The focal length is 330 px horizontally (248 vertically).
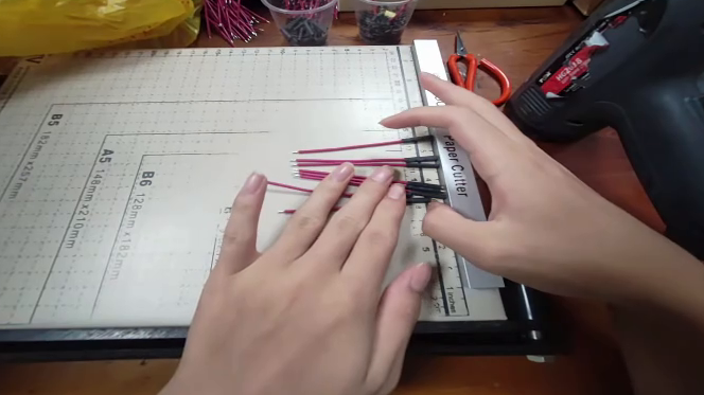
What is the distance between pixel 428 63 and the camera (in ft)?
0.724

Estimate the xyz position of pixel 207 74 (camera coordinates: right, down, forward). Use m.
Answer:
(-0.106, -0.119, 0.222)

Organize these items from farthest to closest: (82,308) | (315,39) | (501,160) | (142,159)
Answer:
(315,39) > (142,159) > (82,308) > (501,160)

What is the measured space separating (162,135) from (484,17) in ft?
1.120

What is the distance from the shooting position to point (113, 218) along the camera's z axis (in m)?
0.187

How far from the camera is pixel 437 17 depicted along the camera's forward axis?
309 millimetres

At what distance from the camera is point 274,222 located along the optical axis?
0.187m

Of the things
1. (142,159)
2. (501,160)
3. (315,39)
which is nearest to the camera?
(501,160)

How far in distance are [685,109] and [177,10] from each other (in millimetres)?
332

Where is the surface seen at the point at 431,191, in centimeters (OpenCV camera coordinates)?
(4.5, -0.6, 19.2)

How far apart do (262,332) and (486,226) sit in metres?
0.103

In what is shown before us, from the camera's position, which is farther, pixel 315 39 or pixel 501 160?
pixel 315 39

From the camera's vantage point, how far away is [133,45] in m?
0.257

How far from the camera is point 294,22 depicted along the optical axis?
0.882ft

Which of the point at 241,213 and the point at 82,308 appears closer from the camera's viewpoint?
the point at 241,213

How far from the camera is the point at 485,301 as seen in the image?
178 millimetres

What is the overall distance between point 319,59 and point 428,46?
8.2cm

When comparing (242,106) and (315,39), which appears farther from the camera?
(315,39)

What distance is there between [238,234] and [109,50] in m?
0.236

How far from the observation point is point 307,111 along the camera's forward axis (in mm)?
212

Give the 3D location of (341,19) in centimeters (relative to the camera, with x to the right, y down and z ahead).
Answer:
(-1.1, -24.4, 30.7)

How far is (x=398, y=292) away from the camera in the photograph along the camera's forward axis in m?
0.158

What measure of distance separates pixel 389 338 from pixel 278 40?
0.326 metres
